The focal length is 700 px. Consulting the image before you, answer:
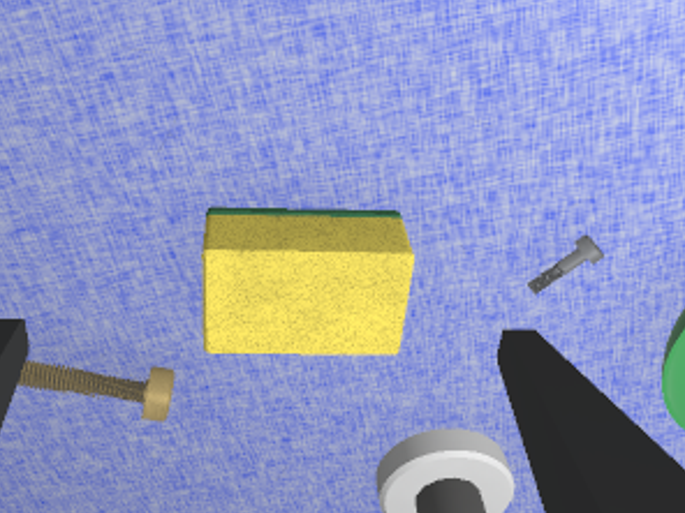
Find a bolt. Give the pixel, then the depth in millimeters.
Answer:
(568, 264), 405 millimeters

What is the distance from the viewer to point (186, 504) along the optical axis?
1.700ft

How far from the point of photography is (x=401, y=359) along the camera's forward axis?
0.452 meters

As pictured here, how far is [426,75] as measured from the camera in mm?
338

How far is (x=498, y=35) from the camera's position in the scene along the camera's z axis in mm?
330

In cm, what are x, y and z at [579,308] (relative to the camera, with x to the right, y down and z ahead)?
(13.8, 2.8, 44.0)

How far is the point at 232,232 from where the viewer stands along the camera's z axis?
0.353m

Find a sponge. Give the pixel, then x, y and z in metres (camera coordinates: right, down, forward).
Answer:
(304,280), at (-0.020, 0.011, 0.355)

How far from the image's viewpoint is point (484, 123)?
14.09 inches

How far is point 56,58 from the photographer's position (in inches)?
12.26

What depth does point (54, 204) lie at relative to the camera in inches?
14.14
